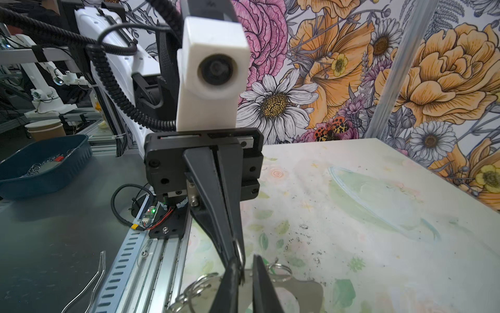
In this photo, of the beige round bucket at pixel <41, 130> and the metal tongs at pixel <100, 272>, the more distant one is the beige round bucket.
